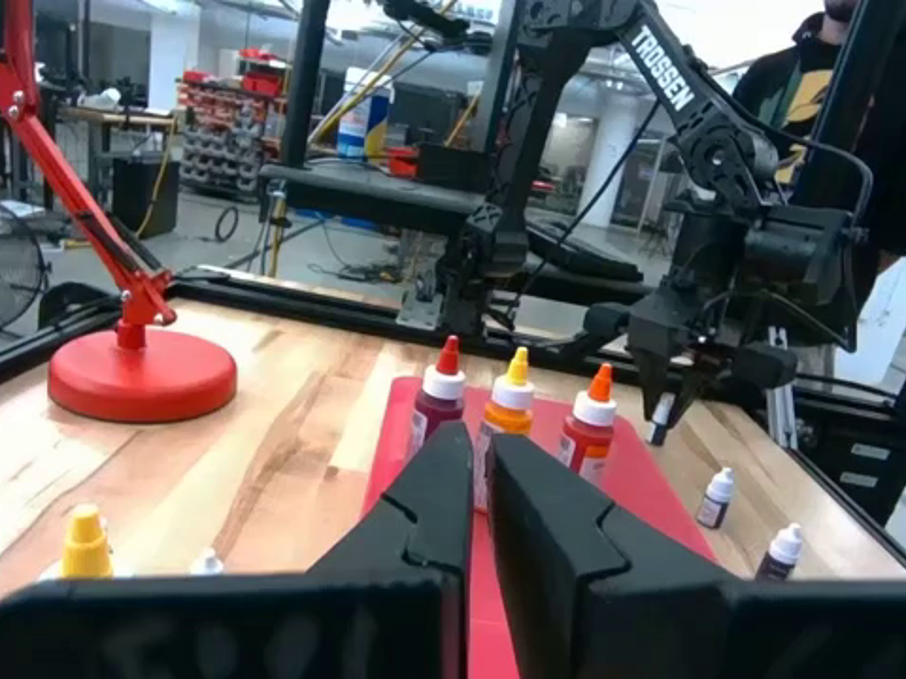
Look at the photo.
How far is the orange-yellow bottle seen at (x=506, y=412) displaced sideways from the gripper fingers (centimetres)?
4.1 right
how do i move the hand so it points straight at the red tray seen at (x=637, y=487), left/right and up/down
Measure in centimetres.
15.0 right and 21.0 down
By how much should the gripper move forward to bring its tips level with the red tray seen at (x=637, y=487) (centimetres)? Just the number.
31.2
From the camera, how far is the orange-yellow bottle seen at (x=506, y=412) (centimetres)? Just the number.
41.8
